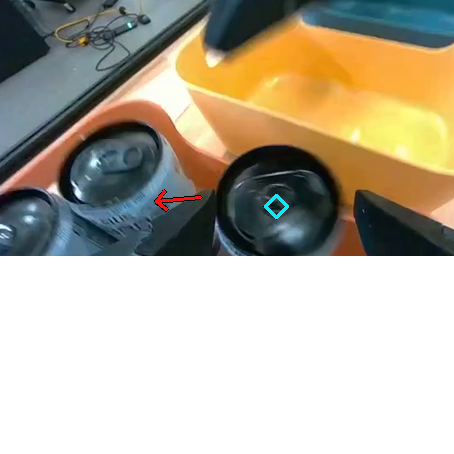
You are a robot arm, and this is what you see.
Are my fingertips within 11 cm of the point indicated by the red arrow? yes
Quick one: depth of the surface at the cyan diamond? Roughly 11.8 cm.
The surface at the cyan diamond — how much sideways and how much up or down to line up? I'd say 0.3 cm left and 0.6 cm down.
